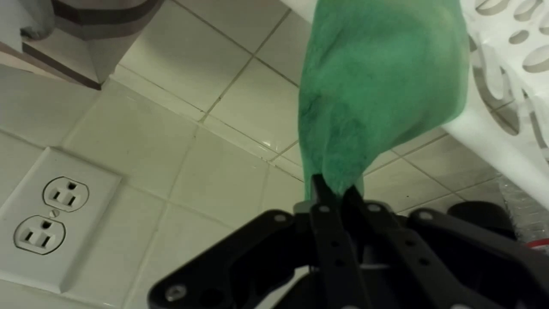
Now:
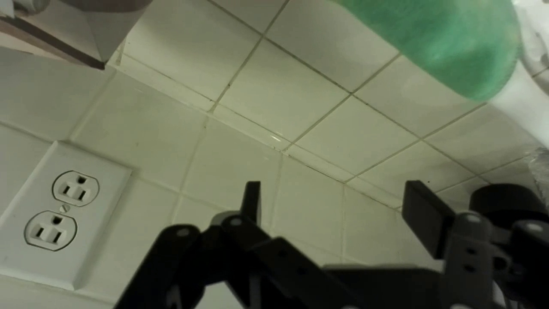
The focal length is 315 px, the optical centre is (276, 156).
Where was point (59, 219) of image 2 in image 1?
[48, 223]
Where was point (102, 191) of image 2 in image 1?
[91, 197]
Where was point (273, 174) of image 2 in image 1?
[260, 183]
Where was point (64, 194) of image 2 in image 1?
[54, 199]
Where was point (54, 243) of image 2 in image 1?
[42, 247]
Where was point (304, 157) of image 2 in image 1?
[290, 168]
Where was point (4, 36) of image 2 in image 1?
[7, 57]
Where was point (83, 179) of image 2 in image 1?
[73, 185]
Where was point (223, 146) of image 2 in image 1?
[212, 155]
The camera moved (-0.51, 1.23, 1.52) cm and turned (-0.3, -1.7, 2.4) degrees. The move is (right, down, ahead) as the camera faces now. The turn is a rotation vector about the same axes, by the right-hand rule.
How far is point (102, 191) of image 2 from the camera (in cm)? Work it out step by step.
Same point in image 1: (91, 197)
Lens distortion: small
Without the rotation = (91, 197) rotated by (0.3, 1.7, -2.4) degrees = (105, 202)
Disparity in y = 202 − 191 = 11 px
Pixels from centre = 202 − 156 = 46 px
Depth = (focal length × move down − pixels from centre × move ahead) ÷ disparity = (315 × 1.23 − 46 × 1.52) ÷ 11 = (387.45 − 69.92) ÷ 11 = 317.53 ÷ 11 = 28.9 cm
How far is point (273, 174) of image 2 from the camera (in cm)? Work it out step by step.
Same point in image 1: (260, 183)
Lens distortion: small
Without the rotation = (260, 183) rotated by (0.3, 1.7, -2.4) degrees = (270, 182)
Disparity in y = 182 − 174 = 8 px, too small to triangulate
Depth ≈ 40.1 cm
